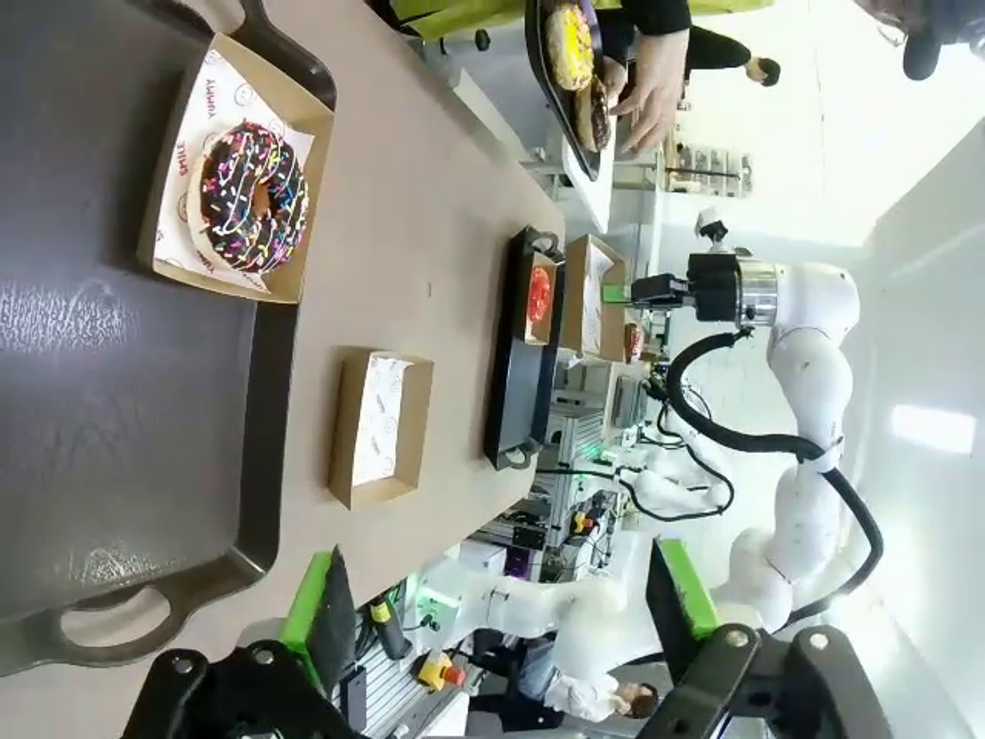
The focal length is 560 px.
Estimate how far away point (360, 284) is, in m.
0.495
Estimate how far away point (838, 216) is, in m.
3.552
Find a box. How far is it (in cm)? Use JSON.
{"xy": [354, 419], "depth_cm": 47.0}
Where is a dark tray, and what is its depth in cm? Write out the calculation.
Position in the image: (517, 427)
Endpoints: (511, 467), (540, 233)
Apparent size = √((540 − 511)² + (467 − 233)²) = 236 px
True size ≈ 40.2 cm
Distance = focal length × true size / apparent size = 560 × 40.2 / 236 = 95.4 cm
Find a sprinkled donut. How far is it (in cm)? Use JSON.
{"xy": [248, 191], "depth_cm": 29.3}
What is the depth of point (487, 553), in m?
2.426
